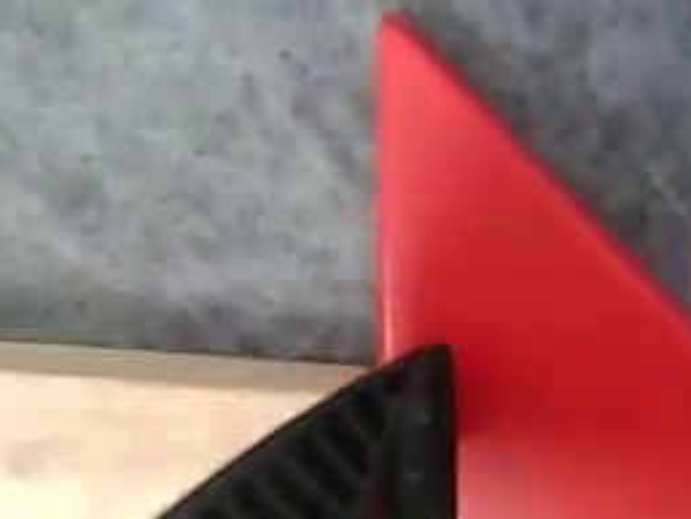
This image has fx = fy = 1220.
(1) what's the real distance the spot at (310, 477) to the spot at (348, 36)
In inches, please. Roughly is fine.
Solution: ~2 in.
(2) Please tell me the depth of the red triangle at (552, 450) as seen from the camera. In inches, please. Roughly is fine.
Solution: ~5 in.
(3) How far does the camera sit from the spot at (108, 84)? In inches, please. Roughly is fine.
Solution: ~5 in.
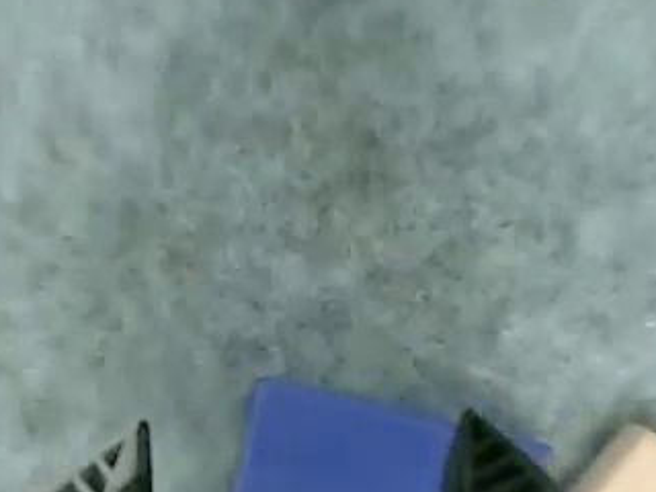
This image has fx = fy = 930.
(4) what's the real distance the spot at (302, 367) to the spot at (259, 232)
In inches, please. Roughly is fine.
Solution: ~1 in.
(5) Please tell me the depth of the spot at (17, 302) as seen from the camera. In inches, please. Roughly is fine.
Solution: ~6 in.
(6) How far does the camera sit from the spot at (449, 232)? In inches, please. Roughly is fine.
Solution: ~6 in.
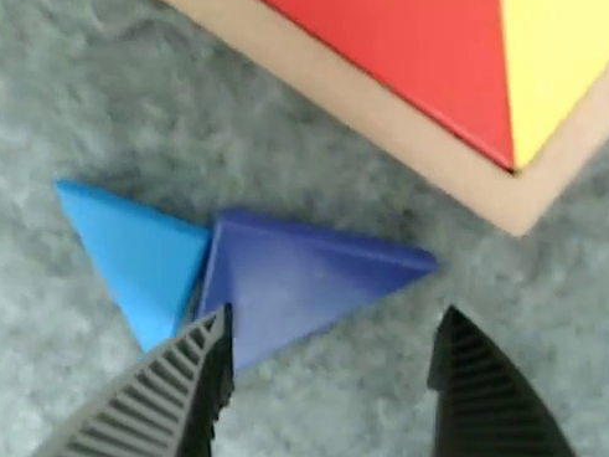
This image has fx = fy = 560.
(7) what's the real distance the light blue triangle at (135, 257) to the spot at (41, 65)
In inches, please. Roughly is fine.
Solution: ~2 in.
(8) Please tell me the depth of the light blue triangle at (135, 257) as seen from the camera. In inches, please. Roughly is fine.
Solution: ~5 in.
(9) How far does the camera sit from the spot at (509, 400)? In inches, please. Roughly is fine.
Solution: ~4 in.
